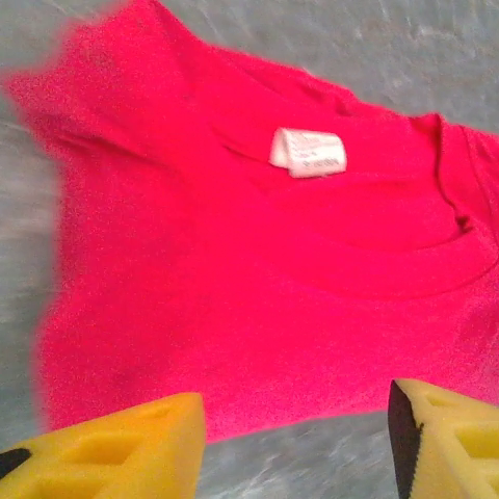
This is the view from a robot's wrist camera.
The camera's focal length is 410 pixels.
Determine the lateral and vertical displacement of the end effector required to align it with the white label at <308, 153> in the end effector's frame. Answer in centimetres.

0.5 right / 3.3 up

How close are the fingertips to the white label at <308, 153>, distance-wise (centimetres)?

11.1

